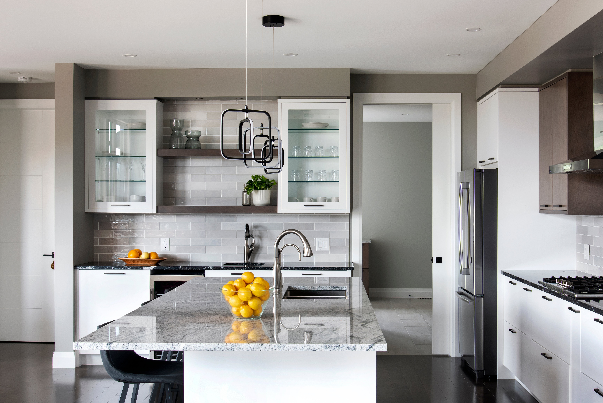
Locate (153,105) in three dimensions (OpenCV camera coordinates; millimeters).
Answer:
(-1419, -918, 4837)

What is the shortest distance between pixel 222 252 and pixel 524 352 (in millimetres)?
2844

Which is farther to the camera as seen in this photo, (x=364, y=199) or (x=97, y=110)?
(x=364, y=199)

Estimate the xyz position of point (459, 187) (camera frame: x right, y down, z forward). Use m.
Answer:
(1.48, -0.14, 4.72)

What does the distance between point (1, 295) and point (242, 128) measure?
3.93m

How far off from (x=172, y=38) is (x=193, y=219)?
1864 millimetres

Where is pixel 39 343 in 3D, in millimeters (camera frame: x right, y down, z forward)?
(-2774, 1501, 5360)

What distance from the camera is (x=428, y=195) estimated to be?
8.02 m

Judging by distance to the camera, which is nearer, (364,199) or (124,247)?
(124,247)

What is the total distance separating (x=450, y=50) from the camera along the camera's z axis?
4183 mm

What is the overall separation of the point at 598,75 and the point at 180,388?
130 inches

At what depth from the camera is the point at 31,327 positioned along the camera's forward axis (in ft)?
17.7

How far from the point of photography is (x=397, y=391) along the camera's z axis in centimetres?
400

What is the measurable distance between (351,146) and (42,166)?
329 cm

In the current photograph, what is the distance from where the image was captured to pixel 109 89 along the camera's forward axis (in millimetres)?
4841

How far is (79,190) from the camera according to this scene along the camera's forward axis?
473cm

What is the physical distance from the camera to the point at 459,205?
4.72 meters

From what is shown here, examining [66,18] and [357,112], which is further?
[357,112]

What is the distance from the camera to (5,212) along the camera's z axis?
541 centimetres

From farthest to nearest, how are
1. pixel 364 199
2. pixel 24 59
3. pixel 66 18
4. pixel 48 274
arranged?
pixel 364 199 → pixel 48 274 → pixel 24 59 → pixel 66 18

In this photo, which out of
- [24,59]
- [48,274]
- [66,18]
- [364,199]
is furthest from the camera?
[364,199]

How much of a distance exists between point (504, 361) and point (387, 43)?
9.15 ft

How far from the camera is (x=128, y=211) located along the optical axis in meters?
4.80
